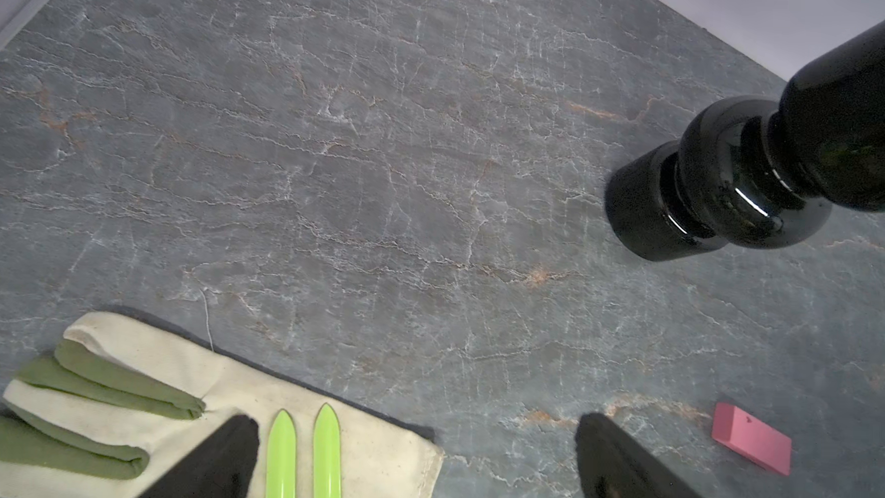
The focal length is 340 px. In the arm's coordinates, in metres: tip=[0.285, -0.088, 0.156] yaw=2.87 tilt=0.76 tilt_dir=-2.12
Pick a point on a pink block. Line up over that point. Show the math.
Pink block: pixel (740, 430)
Spot straight below the gripper: (357, 376)
Gap right in the image ≈ 0.303 m
Gap up in the image ≈ -0.047 m
Image right, in the arm's axes = (cos(yaw), sin(yaw)) = (cos(2.87), sin(2.87)) = (-0.963, 0.268)
Image up, in the arm's axes = (-sin(yaw), cos(yaw)) = (-0.268, -0.963)
Move = gap right × image right + gap up × image up = 0.303 × (-0.963, 0.268) + (-0.047) × (-0.268, -0.963) = (-0.279, 0.126) m
Goal = tip + move = (0.285, -0.088) + (-0.279, 0.126) = (0.006, 0.038) m
Length of the move = √((-0.279)² + 0.126²) = 0.306 m
Lined up before the move (within 0.02 m)? 0.306 ≥ 0.02, so no
